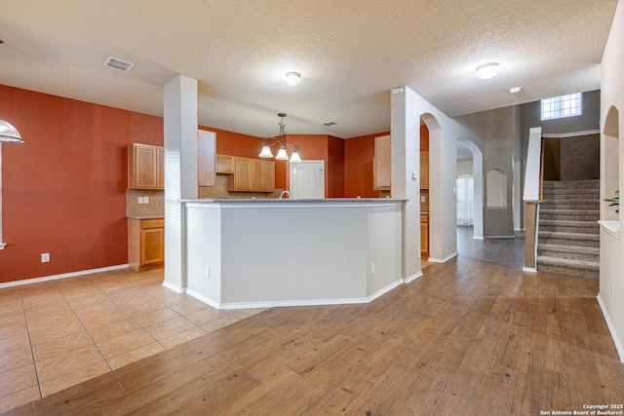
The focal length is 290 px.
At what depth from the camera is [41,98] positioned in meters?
4.11

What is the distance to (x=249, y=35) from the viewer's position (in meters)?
2.67

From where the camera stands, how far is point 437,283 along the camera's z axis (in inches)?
155

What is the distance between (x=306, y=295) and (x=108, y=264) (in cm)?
372

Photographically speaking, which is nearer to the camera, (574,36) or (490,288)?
(574,36)

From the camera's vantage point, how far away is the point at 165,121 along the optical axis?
12.4 feet

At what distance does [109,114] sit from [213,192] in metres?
2.21

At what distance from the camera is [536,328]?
2.54 m

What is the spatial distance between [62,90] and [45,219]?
1.88 meters

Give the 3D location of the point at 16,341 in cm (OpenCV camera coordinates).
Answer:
(-245, 111, 236)

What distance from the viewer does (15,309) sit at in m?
3.07

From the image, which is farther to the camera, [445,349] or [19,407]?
[445,349]

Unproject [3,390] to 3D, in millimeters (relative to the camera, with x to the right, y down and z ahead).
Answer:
(-1897, 1121, 1754)

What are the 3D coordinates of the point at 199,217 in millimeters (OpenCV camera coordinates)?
(-1307, 113, 3311)

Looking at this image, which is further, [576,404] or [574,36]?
[574,36]

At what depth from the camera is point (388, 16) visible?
93.7 inches

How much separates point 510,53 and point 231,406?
3993 mm

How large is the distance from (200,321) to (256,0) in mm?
2814

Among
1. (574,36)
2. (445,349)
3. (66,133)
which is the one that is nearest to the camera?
(445,349)

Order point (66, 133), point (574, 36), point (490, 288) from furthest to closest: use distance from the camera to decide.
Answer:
point (66, 133) → point (490, 288) → point (574, 36)

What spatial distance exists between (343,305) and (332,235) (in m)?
0.78

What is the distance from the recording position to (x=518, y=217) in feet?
32.3

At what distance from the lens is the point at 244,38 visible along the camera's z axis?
2.72 m
